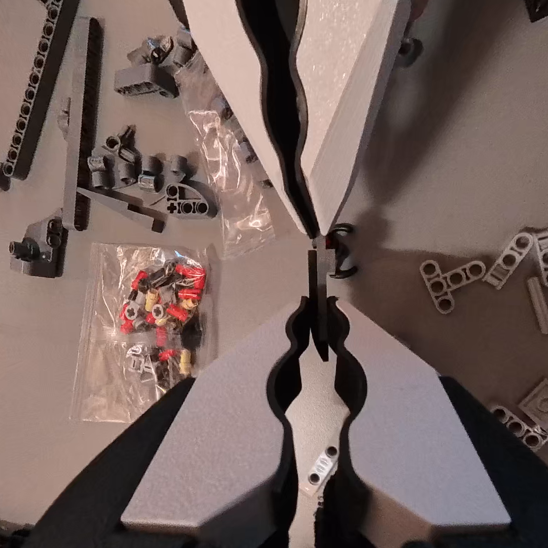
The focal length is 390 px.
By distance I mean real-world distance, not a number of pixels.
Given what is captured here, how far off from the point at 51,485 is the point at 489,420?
0.255 meters

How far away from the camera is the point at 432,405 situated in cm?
7.9

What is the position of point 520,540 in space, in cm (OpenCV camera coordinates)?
(3.8, 4.1, 5.0)

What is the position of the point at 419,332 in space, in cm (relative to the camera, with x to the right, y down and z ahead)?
(6.4, 2.7, 16.4)

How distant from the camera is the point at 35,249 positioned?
0.238m

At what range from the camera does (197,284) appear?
0.198m

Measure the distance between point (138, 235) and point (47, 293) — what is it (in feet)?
0.223

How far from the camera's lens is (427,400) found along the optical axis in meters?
0.080

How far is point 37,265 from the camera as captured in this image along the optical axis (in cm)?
22.5

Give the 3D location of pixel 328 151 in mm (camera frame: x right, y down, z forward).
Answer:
(16, -33, 116)

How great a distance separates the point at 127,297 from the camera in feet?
0.708

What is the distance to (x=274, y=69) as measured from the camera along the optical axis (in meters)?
0.118

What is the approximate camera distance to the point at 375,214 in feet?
0.577

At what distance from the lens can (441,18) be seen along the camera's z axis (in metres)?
0.173
